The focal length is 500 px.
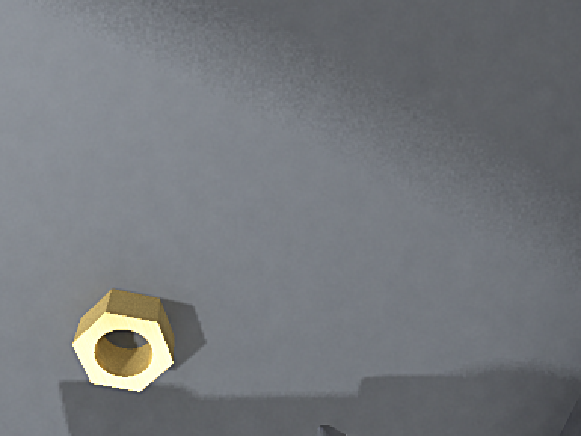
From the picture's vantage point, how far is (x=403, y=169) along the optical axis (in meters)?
0.110

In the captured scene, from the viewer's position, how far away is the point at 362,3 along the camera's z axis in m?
0.096

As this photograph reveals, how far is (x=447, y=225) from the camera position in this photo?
11.7 cm

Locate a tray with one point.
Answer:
(224, 141)

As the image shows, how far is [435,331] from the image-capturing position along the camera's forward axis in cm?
12.8

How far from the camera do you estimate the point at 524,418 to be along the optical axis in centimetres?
14.5

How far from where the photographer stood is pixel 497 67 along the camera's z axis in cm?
10.6

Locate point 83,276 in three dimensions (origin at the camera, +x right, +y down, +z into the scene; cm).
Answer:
(-4.6, 1.3, 10.5)

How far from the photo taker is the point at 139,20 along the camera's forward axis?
0.292 feet

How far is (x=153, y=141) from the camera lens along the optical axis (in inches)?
3.82

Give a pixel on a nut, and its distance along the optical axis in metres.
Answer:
(119, 359), 0.109 metres
